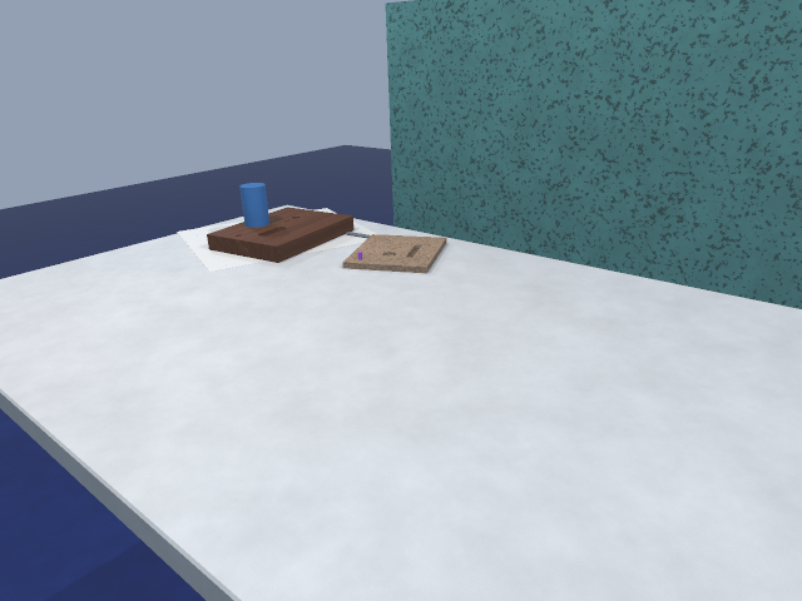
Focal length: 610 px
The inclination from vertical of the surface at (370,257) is 89 deg.
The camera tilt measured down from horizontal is 23 deg.
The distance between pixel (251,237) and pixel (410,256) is 255 mm.
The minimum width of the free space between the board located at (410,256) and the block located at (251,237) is 62 mm.
